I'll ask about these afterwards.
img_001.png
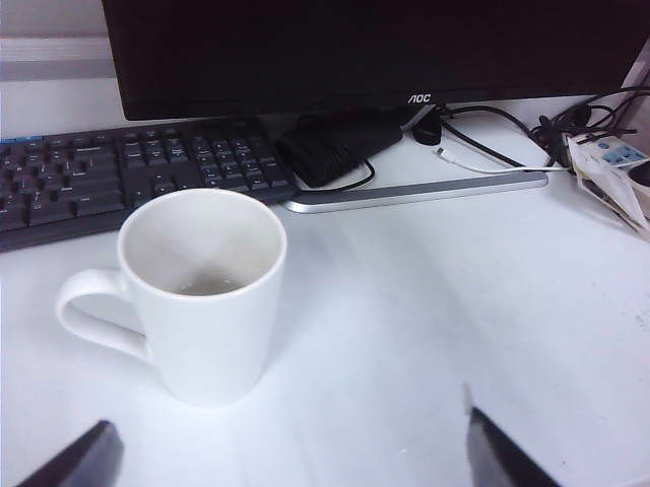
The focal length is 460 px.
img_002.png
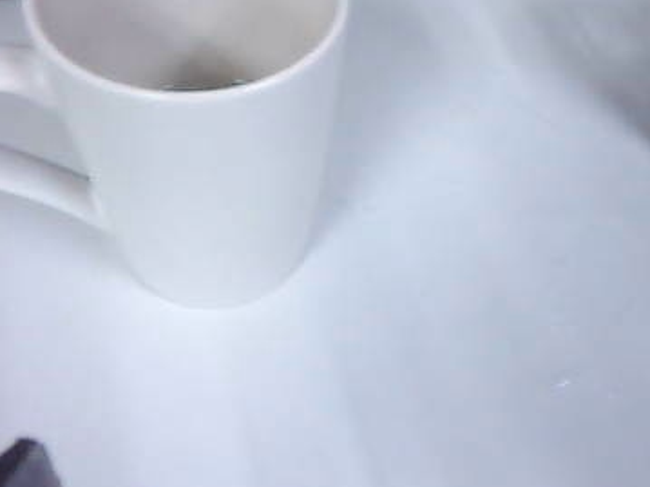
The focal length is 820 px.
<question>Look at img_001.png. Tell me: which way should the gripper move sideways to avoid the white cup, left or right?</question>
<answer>Right.</answer>
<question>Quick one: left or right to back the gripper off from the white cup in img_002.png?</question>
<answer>Right.</answer>
